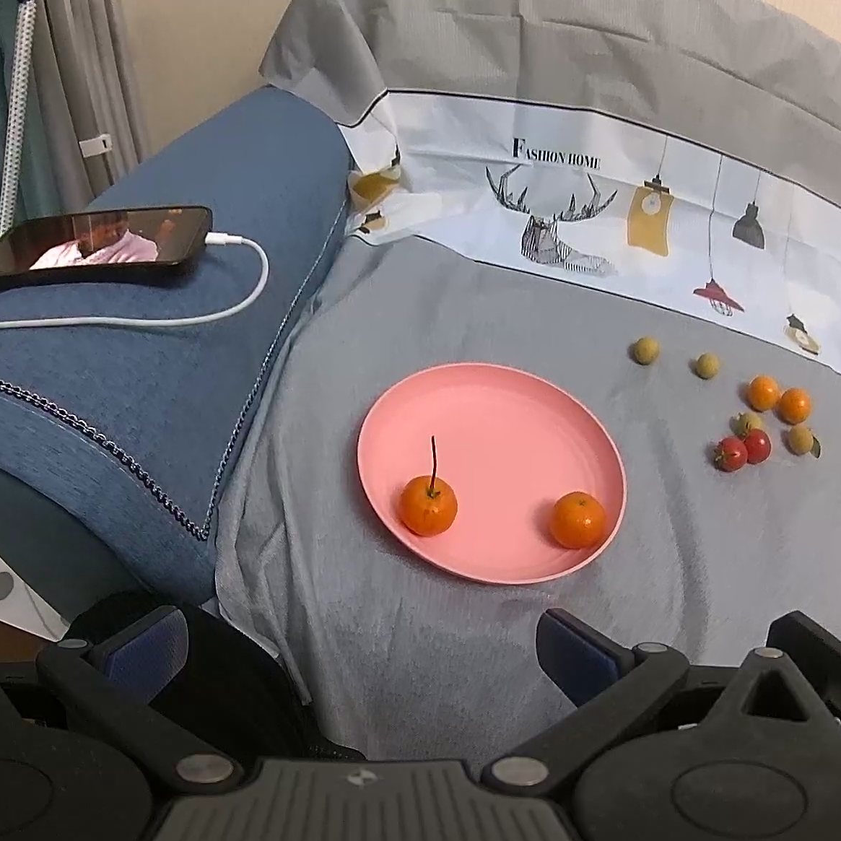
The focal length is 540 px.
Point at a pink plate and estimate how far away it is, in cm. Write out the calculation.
Location: (495, 403)
Endpoints: (356, 444), (625, 504)
Size in pixels = √((625 − 356)² + (504 − 444)²) = 276 px
True size ≈ 20.1 cm
Distance from the camera = focal length × true size / size in pixels = 540 × 20.1 / 276 = 39.3 cm
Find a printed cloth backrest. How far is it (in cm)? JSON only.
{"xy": [669, 216], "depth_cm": 60.4}
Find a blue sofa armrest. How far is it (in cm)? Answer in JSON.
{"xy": [148, 403], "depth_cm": 26.8}
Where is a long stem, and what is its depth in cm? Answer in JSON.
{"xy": [434, 463], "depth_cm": 39.3}
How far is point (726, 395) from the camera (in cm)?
46.7
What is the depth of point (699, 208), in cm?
58.6
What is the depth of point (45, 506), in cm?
22.4
